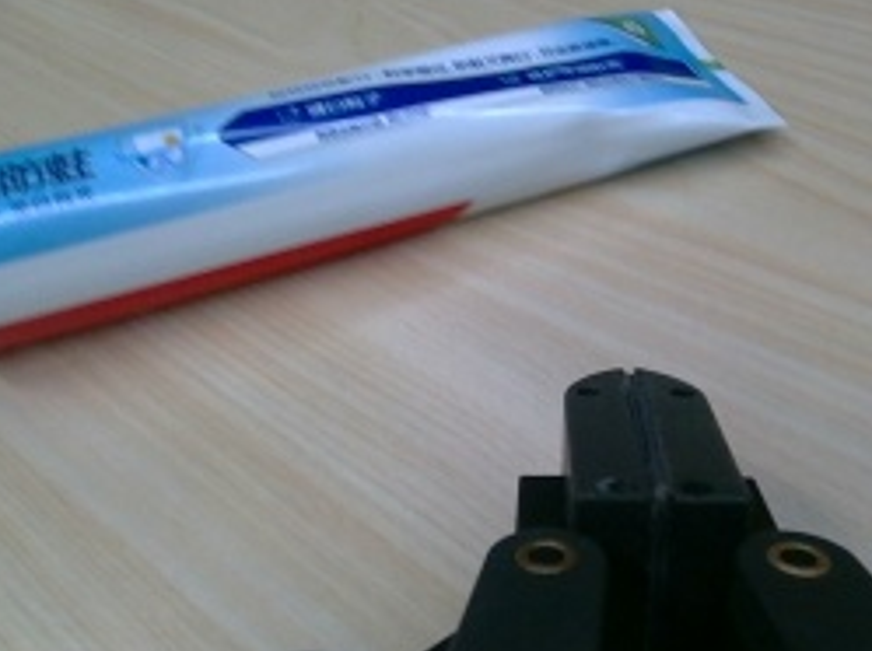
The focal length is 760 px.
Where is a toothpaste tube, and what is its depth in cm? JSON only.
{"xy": [19, 243], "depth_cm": 14.1}
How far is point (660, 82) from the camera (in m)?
0.176
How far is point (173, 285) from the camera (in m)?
0.156
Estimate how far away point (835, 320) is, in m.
0.154
